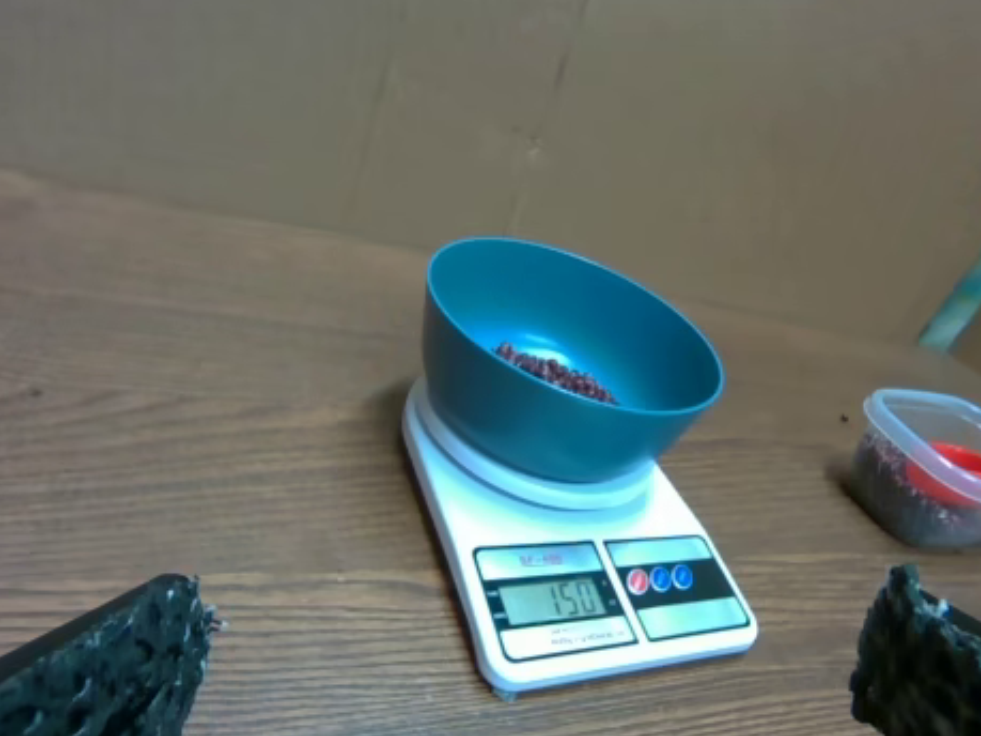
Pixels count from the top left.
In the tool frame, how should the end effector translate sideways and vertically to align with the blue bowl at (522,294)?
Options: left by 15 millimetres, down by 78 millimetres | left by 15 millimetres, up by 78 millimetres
left by 15 millimetres, down by 78 millimetres
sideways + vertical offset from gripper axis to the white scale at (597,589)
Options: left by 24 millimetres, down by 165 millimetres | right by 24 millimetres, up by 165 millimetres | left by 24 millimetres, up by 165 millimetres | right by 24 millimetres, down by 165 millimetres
right by 24 millimetres, down by 165 millimetres
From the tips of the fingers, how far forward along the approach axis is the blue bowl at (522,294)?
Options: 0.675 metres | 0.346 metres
0.346 metres
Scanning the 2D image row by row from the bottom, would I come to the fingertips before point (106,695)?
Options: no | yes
no
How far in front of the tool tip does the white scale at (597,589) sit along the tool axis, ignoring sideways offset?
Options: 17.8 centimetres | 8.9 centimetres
17.8 centimetres
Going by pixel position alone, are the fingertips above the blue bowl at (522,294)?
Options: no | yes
no
